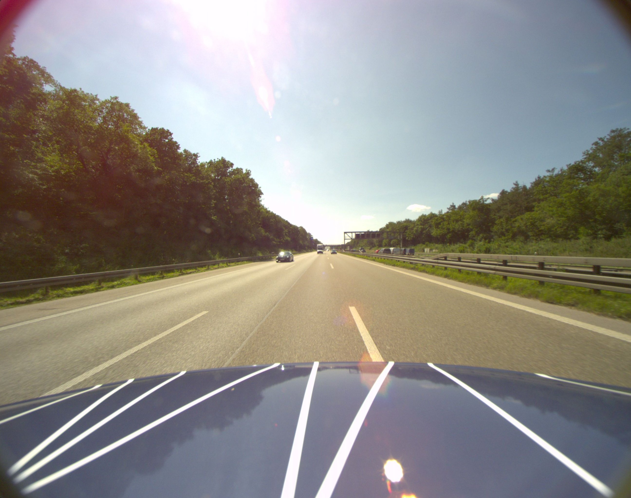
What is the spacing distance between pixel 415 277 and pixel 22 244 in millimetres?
21598

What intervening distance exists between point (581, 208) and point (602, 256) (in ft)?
32.2

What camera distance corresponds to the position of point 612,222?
2660 cm

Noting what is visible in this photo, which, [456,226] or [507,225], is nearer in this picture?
[507,225]

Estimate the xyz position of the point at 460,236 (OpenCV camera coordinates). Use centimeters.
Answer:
(3575, -365, 5493)

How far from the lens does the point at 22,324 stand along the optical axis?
5.64 meters

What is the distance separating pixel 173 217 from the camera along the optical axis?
25.4m

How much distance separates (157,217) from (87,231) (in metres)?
7.13

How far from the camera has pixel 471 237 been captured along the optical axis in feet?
163

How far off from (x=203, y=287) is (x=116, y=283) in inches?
280

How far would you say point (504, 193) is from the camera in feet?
170

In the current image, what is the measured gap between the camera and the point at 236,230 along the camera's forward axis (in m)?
41.7

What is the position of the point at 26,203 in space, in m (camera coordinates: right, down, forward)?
(-19.01, -3.16, 14.53)

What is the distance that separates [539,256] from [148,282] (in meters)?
42.5

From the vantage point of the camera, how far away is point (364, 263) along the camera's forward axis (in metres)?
22.0

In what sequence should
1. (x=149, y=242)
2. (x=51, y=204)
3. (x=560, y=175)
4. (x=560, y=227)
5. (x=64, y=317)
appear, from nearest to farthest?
(x=64, y=317) < (x=51, y=204) < (x=149, y=242) < (x=560, y=227) < (x=560, y=175)

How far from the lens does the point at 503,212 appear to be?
47.1 metres

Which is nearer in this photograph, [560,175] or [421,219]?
[560,175]

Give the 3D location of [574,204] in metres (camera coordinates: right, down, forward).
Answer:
(32.77, -5.91, 28.19)

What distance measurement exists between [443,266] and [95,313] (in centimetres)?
1395

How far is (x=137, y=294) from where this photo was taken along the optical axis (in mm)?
9375

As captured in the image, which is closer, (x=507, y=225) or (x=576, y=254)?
(x=576, y=254)

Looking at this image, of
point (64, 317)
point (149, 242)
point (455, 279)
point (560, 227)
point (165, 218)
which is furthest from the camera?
point (560, 227)
